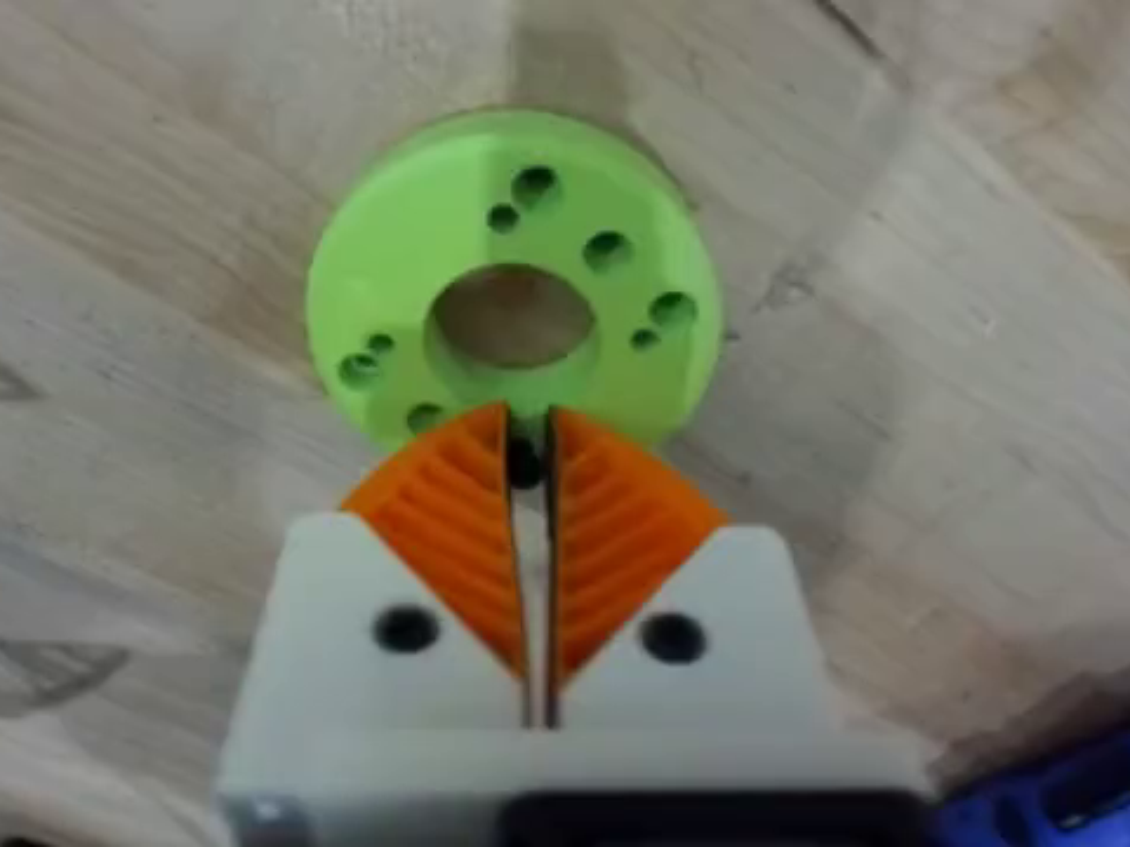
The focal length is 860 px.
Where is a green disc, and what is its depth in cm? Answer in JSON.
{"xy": [514, 187], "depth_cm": 17.1}
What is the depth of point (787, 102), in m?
0.181
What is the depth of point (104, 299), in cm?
20.8
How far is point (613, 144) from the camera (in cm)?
17.5
